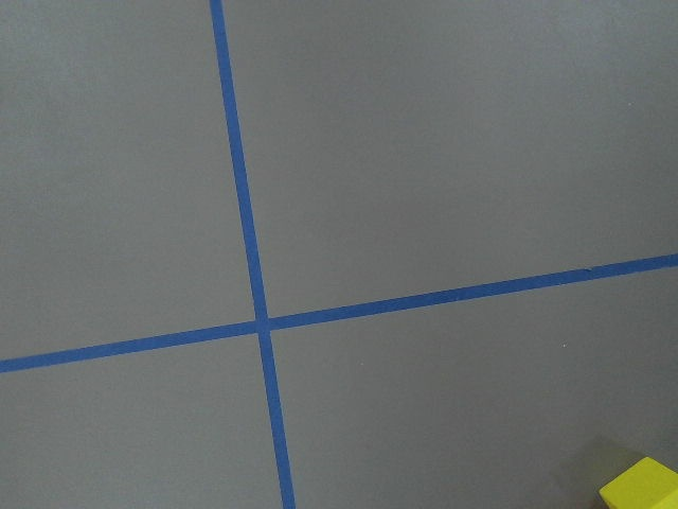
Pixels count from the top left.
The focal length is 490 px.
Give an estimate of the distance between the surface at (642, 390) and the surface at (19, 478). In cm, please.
50.6 centimetres

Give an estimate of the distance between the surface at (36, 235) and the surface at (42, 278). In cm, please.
3.5 centimetres

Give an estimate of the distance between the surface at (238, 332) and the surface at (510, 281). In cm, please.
22.3 centimetres

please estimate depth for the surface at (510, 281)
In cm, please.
39.8 centimetres

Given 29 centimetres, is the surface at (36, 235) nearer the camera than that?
No

